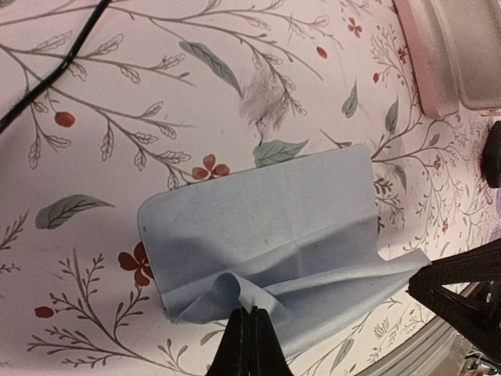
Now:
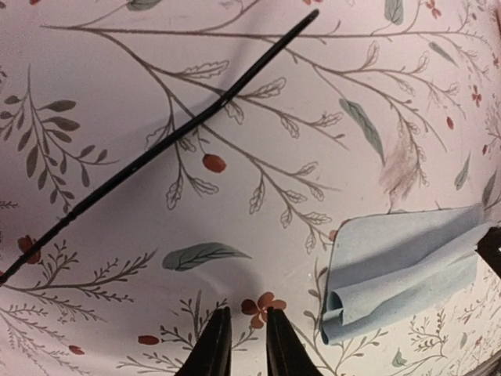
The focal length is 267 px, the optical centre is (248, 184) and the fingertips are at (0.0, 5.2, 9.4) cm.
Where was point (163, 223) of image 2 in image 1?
[29, 183]
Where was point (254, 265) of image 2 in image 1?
[120, 214]
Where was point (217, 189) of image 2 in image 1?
[69, 142]
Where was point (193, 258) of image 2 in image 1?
[60, 213]
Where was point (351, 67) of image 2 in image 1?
[191, 13]
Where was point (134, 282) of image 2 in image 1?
[16, 248]
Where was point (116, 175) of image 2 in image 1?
out of view
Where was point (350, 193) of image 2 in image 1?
[206, 127]
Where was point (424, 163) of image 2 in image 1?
[294, 91]
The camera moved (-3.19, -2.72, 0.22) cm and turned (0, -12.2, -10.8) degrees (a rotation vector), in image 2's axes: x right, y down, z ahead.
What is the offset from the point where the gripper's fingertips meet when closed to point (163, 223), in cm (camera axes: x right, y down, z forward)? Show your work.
Match in image 1: (29, 183)
Lens distortion: too large to triangulate
Estimated depth ≈ 8.9 cm
Right of the camera = (x - centre x) × depth / focal length = (163 - 248) × 8.9 / 267 = -2.8 cm
Down from the camera = (y - centre y) × depth / focal length = (223 - 184) × 8.9 / 267 = 1.3 cm
From the fingertips = (right, down, depth) - fingertips = (-2.8, 1.3, 8.9) - (0.0, 5.2, 9.4) = (-2.8, -3.9, -0.5) cm
Between the fingers? no
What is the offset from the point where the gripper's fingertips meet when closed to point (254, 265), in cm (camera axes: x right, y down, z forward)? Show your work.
Match in image 1: (120, 214)
Lens distortion: too large to triangulate
Estimated depth ≈ 9.9 cm
Right of the camera = (x - centre x) × depth / focal length = (254 - 248) × 9.9 / 267 = 0.2 cm
Down from the camera = (y - centre y) × depth / focal length = (265 - 184) × 9.9 / 267 = 3.0 cm
From the fingertips = (right, down, depth) - fingertips = (0.2, 3.0, 9.9) - (0.0, 5.2, 9.4) = (0.2, -2.2, 0.5) cm
Between the fingers? maybe
